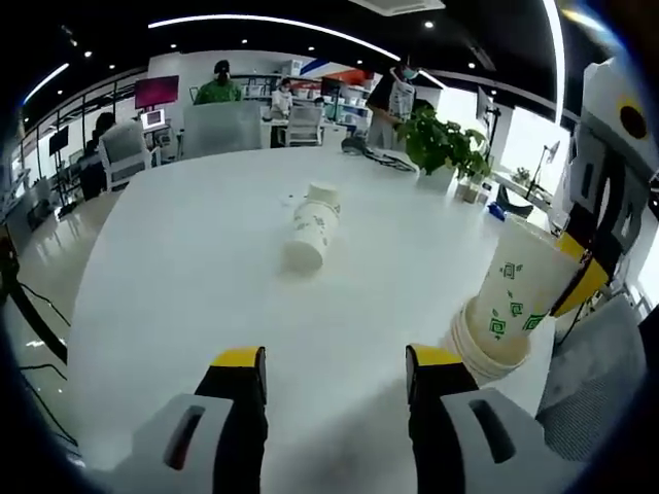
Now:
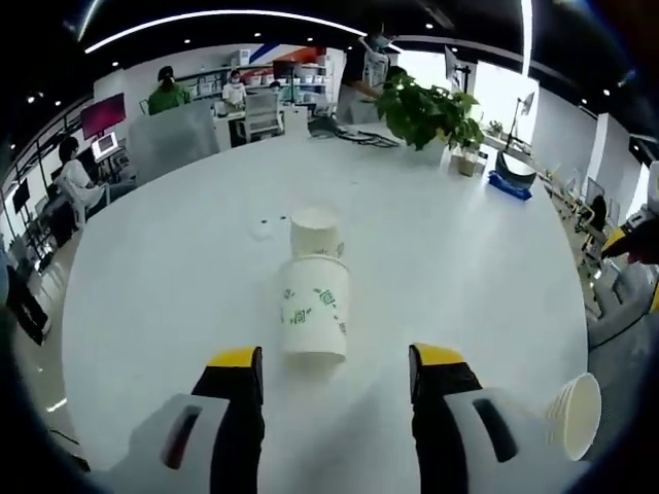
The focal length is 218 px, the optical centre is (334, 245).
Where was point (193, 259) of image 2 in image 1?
[232, 209]
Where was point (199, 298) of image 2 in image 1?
[232, 230]
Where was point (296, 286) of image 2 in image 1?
[302, 217]
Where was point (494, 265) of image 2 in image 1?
[463, 259]
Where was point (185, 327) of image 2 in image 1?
[217, 243]
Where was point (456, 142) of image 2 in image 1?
[464, 173]
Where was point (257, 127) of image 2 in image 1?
[297, 137]
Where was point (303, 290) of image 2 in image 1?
[306, 218]
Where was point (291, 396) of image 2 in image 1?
[278, 289]
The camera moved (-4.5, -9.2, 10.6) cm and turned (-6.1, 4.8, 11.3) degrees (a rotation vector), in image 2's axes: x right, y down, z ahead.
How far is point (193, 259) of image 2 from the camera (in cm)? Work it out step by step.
Match in image 1: (232, 209)
Lens distortion: too large to triangulate
Depth: about 28.1 cm
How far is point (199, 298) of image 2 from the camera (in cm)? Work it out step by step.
Match in image 1: (232, 230)
Lens distortion: too large to triangulate
Depth: about 22.9 cm
